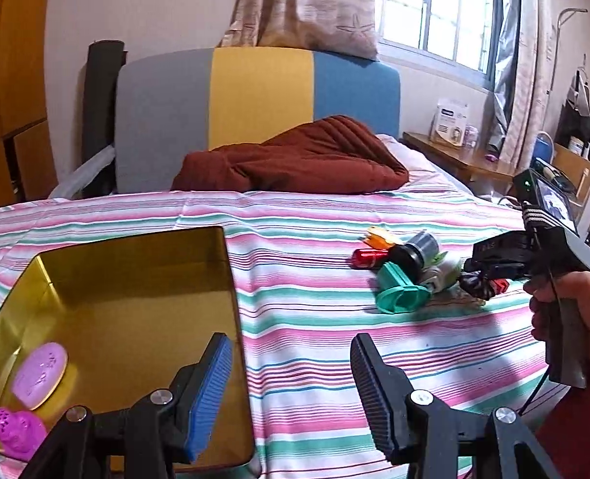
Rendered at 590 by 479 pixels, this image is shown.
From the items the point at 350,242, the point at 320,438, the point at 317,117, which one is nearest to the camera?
the point at 320,438

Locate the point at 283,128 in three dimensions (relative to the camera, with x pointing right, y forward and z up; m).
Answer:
(-0.042, 1.052, 0.410)

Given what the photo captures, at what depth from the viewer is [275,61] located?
3.228 ft

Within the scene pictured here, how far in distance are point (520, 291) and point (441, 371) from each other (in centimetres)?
26.7

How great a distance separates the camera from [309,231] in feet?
1.572

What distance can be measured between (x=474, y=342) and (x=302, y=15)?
3.870 feet

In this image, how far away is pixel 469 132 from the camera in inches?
56.69

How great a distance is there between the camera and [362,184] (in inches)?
24.12

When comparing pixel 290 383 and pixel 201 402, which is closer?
pixel 201 402

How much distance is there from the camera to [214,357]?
0.093 meters

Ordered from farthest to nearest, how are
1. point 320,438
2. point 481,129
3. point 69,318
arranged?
point 481,129, point 69,318, point 320,438

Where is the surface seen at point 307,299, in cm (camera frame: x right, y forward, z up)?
(1.4, 33.8, -6.9)

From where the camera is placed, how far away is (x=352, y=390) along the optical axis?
0.772ft

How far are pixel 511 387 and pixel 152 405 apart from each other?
34.4 cm

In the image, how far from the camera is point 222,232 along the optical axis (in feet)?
1.158

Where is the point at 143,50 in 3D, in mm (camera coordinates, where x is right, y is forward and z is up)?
(-657, 1005, 849)

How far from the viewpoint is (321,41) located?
3.267ft

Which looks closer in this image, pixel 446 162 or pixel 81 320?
pixel 81 320

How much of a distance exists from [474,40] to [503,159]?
0.802 m

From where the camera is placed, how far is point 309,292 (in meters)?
0.350

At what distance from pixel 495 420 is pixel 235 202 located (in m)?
0.534

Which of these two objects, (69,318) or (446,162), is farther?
(446,162)

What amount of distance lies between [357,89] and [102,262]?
108.1 cm
